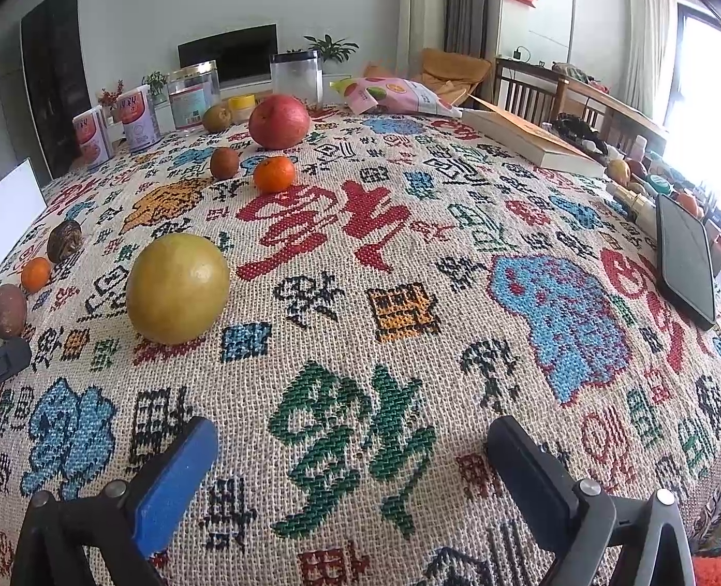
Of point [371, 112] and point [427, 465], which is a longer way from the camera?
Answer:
point [371, 112]
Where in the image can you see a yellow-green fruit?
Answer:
[178, 288]
